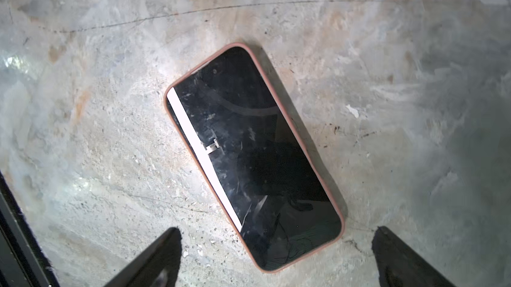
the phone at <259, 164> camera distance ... 5.8 inches
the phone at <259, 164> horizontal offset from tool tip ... 0.4 inches left
